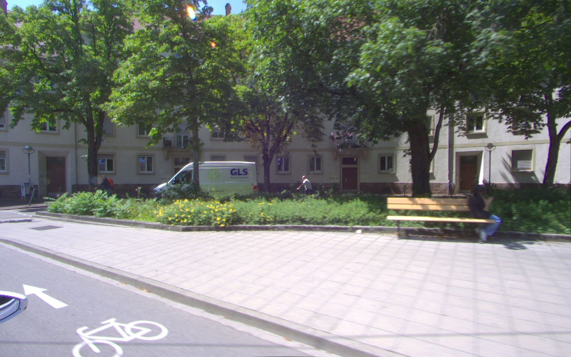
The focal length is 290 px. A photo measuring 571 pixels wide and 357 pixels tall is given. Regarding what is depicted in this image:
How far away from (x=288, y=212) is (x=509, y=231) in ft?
16.6

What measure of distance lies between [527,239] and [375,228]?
3019 mm

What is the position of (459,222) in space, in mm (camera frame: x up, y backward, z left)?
(-739, -5875, -3501)

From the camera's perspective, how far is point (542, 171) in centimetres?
2127

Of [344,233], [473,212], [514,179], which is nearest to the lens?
[473,212]

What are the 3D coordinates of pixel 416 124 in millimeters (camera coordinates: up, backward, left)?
(2104, -10823, -4837)

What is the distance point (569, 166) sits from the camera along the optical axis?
20441 millimetres

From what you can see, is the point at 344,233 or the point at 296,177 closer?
the point at 344,233

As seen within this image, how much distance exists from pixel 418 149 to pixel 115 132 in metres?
23.7

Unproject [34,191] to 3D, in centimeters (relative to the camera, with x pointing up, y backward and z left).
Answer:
(-51, -2048, 1764)

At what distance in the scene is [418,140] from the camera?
1147 cm

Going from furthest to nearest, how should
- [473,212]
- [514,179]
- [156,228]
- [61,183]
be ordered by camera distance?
[61,183] → [514,179] → [156,228] → [473,212]

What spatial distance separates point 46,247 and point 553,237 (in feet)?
35.4

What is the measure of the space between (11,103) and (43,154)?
20.3 ft

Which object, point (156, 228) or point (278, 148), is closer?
point (156, 228)

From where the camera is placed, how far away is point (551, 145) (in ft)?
59.4

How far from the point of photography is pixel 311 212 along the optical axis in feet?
25.6

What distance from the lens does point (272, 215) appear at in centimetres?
788

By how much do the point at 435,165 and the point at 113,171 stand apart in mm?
27211

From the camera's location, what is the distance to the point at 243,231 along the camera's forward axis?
7.58 m

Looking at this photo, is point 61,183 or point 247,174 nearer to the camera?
point 247,174

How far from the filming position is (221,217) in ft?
26.0

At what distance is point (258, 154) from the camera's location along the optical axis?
2733cm
